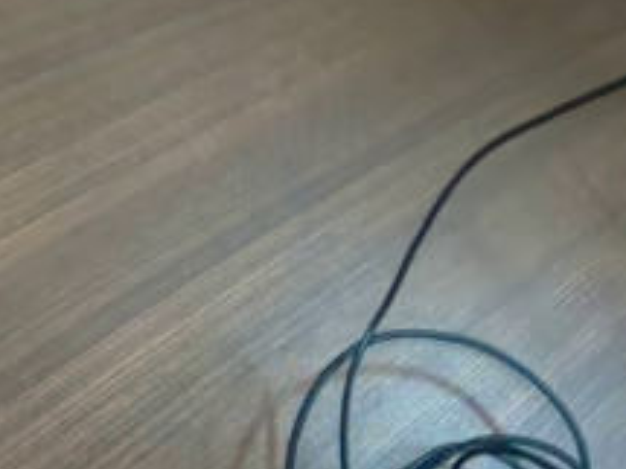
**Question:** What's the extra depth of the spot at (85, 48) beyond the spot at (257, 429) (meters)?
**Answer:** The spot at (85, 48) is 0.073 m farther back.

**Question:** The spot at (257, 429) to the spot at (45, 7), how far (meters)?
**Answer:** The distance is about 0.251 m.

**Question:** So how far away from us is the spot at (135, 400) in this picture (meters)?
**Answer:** The depth is 0.404 m.

